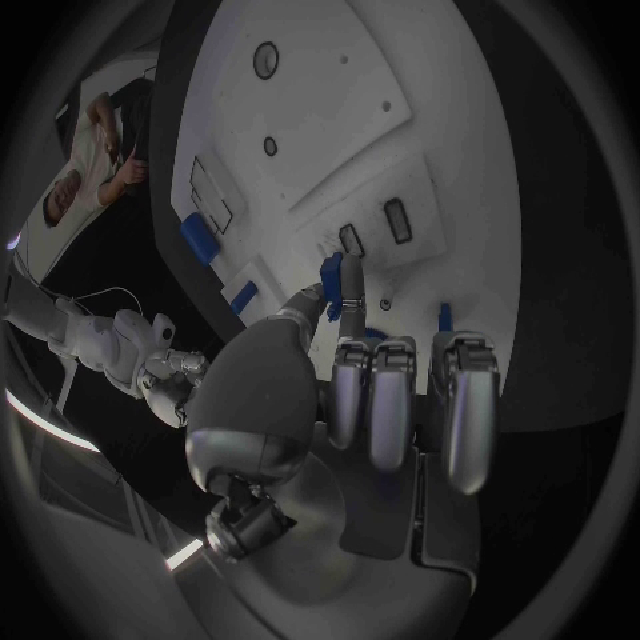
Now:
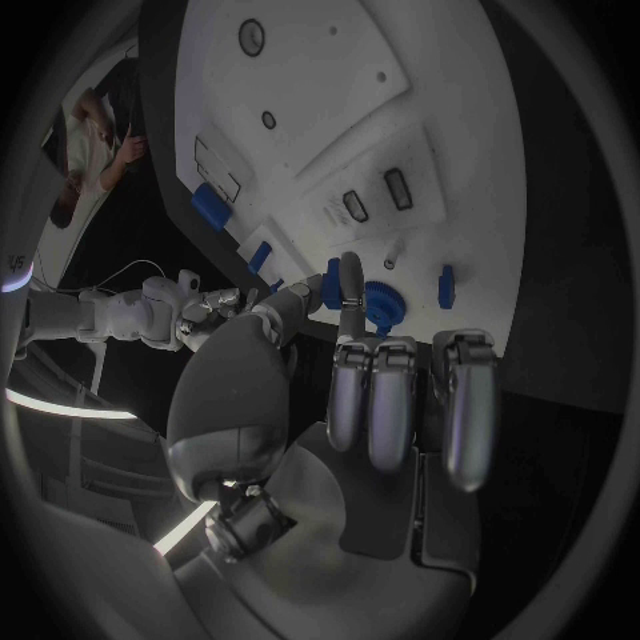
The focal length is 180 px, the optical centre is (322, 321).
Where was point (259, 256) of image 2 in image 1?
[243, 297]
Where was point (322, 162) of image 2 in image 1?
[319, 195]
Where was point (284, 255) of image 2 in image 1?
[270, 297]
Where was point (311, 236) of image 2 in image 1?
[300, 278]
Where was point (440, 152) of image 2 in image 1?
[439, 183]
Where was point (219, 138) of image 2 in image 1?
[217, 163]
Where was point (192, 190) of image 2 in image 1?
[183, 218]
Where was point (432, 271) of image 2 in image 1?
[430, 310]
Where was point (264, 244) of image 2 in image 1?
[250, 284]
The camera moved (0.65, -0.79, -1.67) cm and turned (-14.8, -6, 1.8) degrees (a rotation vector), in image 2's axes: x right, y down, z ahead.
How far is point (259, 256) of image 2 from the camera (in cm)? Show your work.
Same point in image 1: (243, 297)
Lens distortion: too large to triangulate
Depth: about 21.7 cm
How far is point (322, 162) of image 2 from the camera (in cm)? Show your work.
Same point in image 1: (319, 195)
Lens distortion: too large to triangulate
Depth: about 11.3 cm
